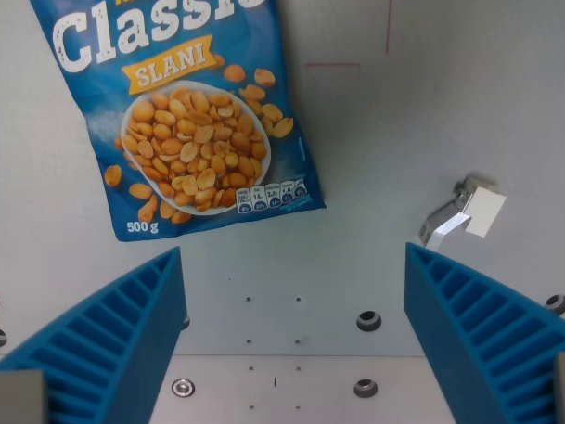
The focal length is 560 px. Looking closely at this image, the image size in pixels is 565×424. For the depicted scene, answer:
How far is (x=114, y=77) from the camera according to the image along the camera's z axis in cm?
26.5

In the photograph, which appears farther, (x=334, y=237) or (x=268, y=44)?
(x=334, y=237)

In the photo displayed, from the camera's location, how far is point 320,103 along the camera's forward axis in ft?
0.924

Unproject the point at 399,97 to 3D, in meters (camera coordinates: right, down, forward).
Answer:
(0.058, -0.057, 0.280)

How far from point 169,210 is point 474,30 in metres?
0.175

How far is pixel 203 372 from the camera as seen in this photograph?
351mm

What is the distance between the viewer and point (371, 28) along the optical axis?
0.875 feet

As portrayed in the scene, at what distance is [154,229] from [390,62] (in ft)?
0.485

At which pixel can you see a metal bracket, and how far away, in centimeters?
[467, 216], 29.2 centimeters

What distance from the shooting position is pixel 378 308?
1.092 ft

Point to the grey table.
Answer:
(361, 175)

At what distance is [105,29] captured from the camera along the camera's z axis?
0.257 m

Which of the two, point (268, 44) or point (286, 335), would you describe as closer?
point (268, 44)

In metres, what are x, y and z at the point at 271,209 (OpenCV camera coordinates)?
(-0.006, -0.001, 0.294)

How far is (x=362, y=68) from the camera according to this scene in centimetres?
27.4

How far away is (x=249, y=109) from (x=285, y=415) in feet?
0.673

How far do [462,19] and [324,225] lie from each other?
0.406ft

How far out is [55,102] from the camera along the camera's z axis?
0.282 meters
